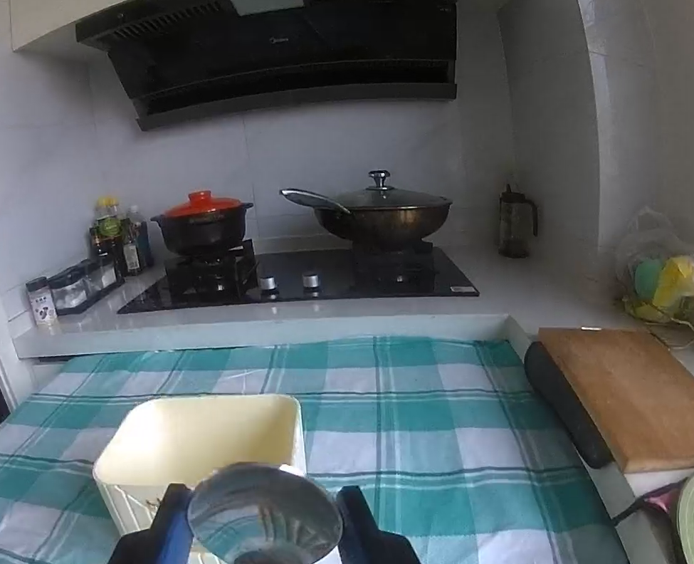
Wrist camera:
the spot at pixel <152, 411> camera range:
14.3 in
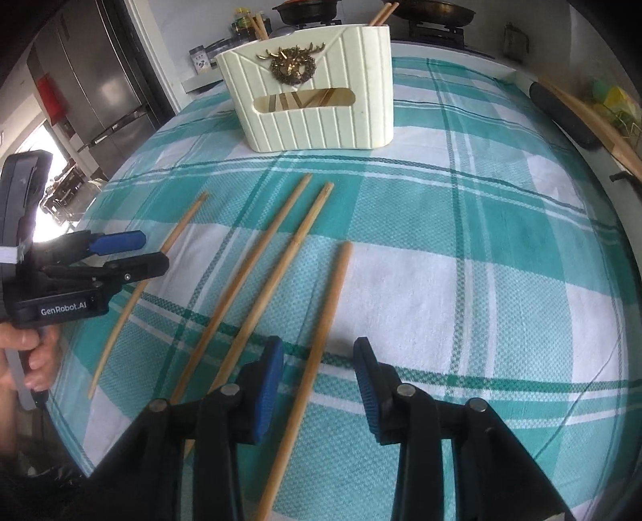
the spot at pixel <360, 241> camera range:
6.3 in
